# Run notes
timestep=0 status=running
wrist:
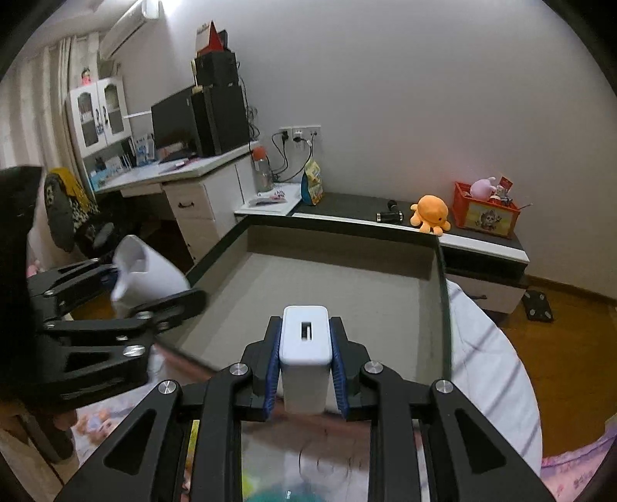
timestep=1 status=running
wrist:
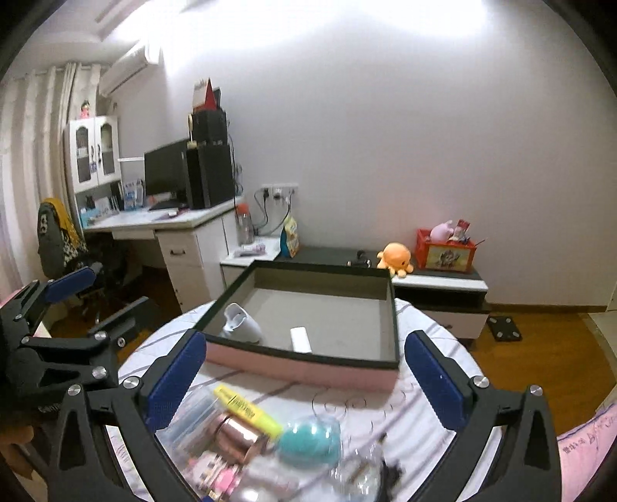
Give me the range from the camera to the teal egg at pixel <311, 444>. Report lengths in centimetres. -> It's 19 cm away.
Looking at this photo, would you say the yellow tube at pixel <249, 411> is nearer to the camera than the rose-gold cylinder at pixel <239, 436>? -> no
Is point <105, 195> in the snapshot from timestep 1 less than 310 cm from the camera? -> yes
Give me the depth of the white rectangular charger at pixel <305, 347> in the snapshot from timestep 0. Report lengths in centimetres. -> About 9 cm from the camera.
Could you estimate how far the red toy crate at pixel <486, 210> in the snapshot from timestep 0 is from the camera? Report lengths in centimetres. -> 83 cm.
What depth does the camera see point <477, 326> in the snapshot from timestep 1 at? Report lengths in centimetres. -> It's roughly 103 cm from the lens.
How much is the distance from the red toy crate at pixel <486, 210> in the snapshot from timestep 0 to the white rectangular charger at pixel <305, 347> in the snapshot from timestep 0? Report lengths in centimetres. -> 114 cm
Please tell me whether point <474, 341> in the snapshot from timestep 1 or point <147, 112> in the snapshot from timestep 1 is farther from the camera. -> The more distant is point <147, 112> in the snapshot from timestep 1.
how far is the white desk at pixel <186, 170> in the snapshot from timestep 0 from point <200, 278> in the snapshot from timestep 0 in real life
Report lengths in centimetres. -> 88 cm or so.
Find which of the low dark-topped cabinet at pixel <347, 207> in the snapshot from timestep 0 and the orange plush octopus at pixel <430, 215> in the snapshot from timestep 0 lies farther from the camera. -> The low dark-topped cabinet sits farther back.
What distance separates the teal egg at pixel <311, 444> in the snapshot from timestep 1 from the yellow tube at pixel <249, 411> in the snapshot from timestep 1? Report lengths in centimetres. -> Roughly 8 cm.
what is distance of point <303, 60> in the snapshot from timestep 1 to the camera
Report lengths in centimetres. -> Roughly 102 cm.
